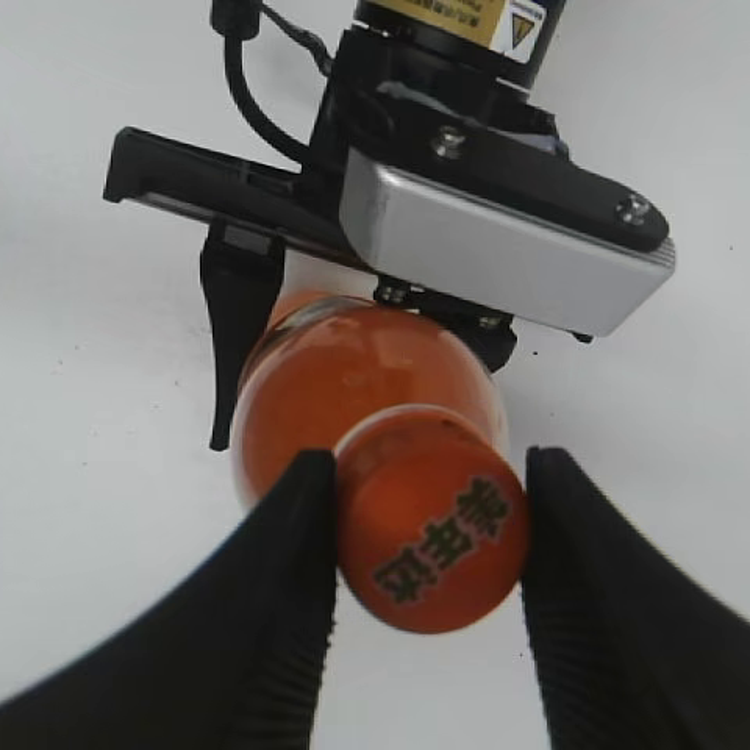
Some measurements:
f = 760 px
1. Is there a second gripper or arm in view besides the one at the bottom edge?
Yes, there's another black and silver gripper at the top of the view.
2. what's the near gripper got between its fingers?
the bottle's cap
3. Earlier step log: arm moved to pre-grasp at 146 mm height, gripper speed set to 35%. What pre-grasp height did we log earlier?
The logged pre-grasp height was 146 mm.
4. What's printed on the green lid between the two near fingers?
The lid is orange-red, not green, and it has dark Chinese characters printed on it.
